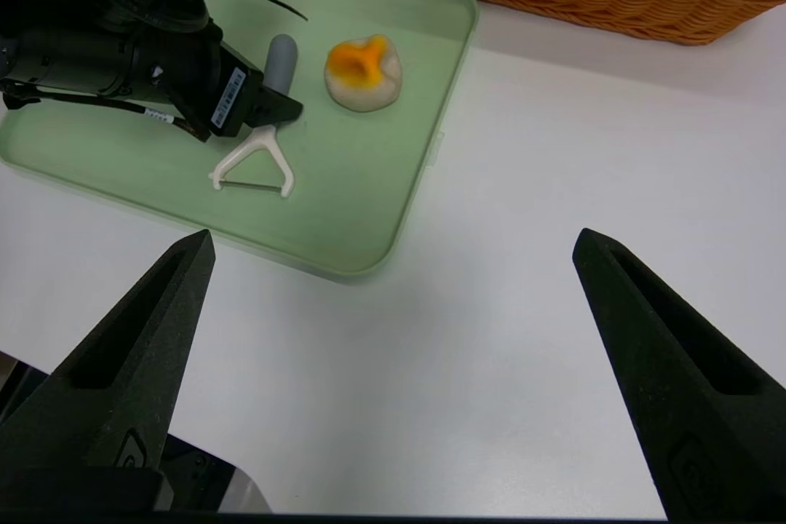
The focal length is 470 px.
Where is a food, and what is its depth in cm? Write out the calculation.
Location: (362, 66)
Endpoints: (326, 83), (400, 66)
Span in pixels = sqrt((400 - 326)^2 + (83 - 66)^2) = 76 px
Physical span: about 5.8 cm
Depth = focal length * physical span / span in pixels = 470 * 5.8 / 76 = 35.9 cm
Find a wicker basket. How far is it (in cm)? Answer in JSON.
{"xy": [692, 22], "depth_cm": 33.4}
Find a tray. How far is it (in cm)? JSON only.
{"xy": [103, 150], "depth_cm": 41.2}
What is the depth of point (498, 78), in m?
0.378
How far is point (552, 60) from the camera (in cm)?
37.5
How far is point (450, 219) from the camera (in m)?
0.348
